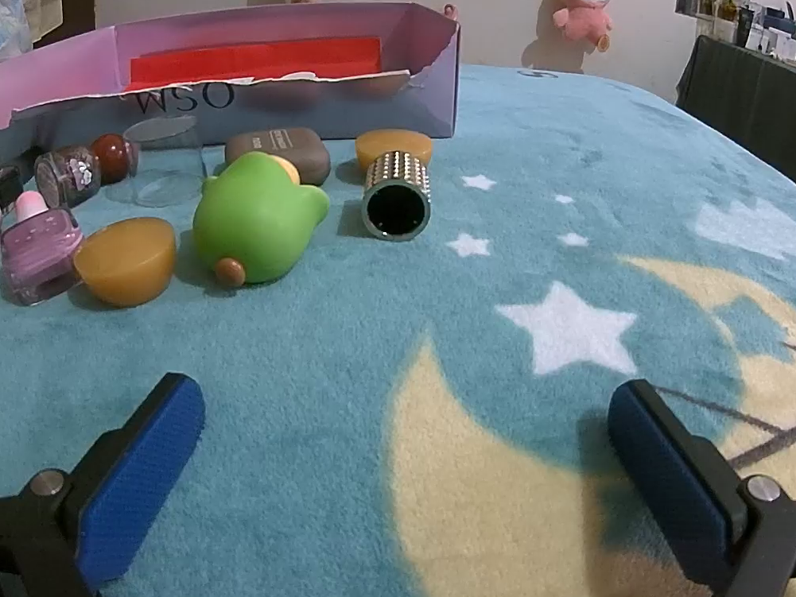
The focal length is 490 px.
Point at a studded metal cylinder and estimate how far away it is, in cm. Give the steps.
Position in the image: (394, 196)
Edge pixels: (396, 151), (396, 240)
Apparent size = 240 − 151 = 89 px
True size ≈ 3.6 cm
Depth = focal length × true size ÷ apparent size = 490 × 3.6 ÷ 89 = 19.8 cm
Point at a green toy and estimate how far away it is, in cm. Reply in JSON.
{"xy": [257, 218], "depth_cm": 14.6}
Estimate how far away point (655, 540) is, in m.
0.079
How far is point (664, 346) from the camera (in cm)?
13.1
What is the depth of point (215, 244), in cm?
14.5
